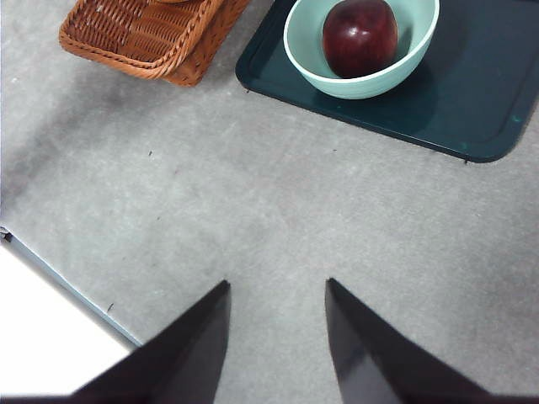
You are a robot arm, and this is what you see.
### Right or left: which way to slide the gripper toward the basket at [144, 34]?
left

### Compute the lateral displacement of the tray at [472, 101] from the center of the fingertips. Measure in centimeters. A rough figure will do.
15 cm right

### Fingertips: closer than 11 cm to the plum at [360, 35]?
no

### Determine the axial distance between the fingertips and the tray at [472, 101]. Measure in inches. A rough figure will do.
about 8 in

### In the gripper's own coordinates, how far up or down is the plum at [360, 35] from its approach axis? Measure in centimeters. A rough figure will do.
8 cm up

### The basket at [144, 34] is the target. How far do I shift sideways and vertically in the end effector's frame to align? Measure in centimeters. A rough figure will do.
16 cm left / 9 cm up

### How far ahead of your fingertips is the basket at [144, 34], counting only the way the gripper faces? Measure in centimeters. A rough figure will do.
about 40 cm

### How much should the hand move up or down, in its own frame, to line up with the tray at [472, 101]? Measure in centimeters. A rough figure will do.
4 cm up

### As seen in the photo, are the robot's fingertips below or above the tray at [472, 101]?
below

